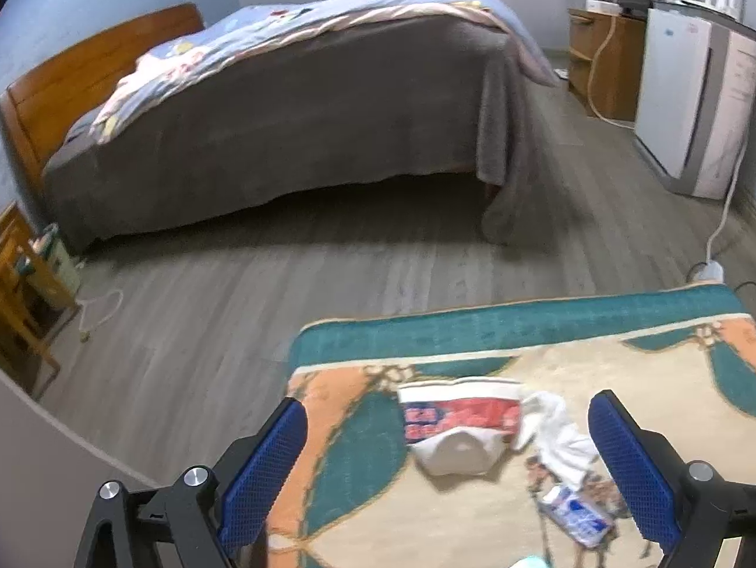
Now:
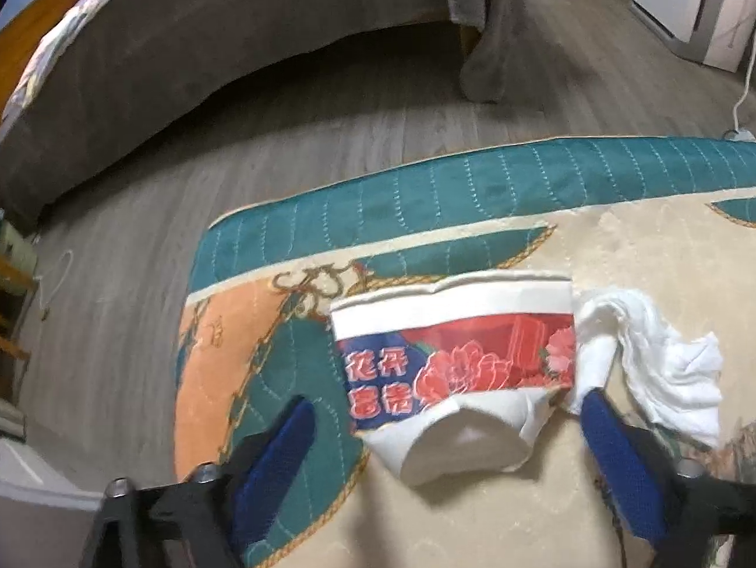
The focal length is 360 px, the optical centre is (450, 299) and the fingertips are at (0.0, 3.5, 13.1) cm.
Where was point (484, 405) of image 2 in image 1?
[471, 431]
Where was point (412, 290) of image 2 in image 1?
[441, 383]
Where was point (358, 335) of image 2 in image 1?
[412, 401]
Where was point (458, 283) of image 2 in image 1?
[464, 381]
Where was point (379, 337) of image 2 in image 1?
[423, 403]
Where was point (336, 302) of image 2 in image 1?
[401, 384]
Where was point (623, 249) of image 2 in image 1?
[558, 369]
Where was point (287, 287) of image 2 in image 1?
[371, 373]
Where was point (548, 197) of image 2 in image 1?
[517, 340]
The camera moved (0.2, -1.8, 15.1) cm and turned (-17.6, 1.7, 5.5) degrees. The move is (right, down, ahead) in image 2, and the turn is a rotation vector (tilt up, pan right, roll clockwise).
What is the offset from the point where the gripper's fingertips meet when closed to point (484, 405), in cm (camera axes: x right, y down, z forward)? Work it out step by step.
Match in image 1: (471, 431)
Lens distortion: too large to triangulate
Depth by eye ~ 10.3 cm
Right of the camera = (x - centre x) * depth / focal length = (484 - 450) * 10.3 / 360 = 1.0 cm
Down from the camera = (y - centre y) * depth / focal length = (405 - 299) * 10.3 / 360 = 3.0 cm
From the fingertips = (right, down, depth) - fingertips = (1.0, 3.0, 10.3) - (0.0, 3.5, 13.1) = (1.0, -0.5, -2.8) cm
Would closing now pinch that exact spot? maybe
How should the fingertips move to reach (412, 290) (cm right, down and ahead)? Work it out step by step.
Match in image 1: (441, 383)
Lens distortion: too large to triangulate
Depth by eye ~ 14.4 cm
Right of the camera = (x - centre x) * depth / focal length = (412 - 450) * 14.4 / 360 = -1.5 cm
Down from the camera = (y - centre y) * depth / focal length = (290 - 299) * 14.4 / 360 = -0.4 cm
From the fingertips = (right, down, depth) - fingertips = (-1.5, -0.4, 14.4) - (0.0, 3.5, 13.1) = (-1.5, -3.9, 1.3) cm
Would closing now pinch that exact spot? no
